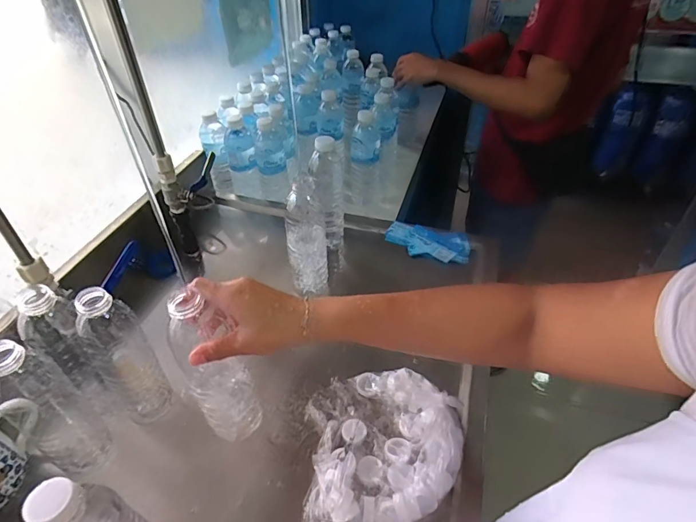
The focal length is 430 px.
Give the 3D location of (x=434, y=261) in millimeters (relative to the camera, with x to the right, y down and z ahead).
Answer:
(156, 2, 777)

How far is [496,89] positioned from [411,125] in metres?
0.28

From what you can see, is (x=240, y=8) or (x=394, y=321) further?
(x=240, y=8)

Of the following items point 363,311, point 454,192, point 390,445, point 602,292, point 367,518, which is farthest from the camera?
point 454,192

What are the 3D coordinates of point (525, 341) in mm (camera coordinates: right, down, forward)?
(165, 75, 399)

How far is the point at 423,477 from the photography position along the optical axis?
0.48 metres

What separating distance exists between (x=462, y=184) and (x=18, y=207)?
3.577 ft

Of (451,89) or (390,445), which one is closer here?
(390,445)

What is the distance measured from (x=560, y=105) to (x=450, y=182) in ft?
1.33

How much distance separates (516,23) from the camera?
140.7 cm

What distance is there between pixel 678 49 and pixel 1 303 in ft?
5.51

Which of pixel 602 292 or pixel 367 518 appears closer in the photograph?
pixel 602 292

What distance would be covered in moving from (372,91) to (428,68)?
15.2 cm

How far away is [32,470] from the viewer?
20.48 inches

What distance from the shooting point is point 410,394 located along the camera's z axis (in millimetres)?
551

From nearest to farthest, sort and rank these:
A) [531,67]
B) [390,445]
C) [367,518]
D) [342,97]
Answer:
[367,518] → [390,445] → [531,67] → [342,97]

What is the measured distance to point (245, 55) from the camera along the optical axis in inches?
40.11

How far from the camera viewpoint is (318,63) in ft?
3.90

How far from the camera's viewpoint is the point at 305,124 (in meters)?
1.00

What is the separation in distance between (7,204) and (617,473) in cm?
79.5

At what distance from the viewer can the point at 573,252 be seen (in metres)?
1.93

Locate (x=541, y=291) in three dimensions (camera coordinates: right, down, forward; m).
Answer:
(0.180, 0.029, 0.400)

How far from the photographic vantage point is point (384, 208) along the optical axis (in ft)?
3.16
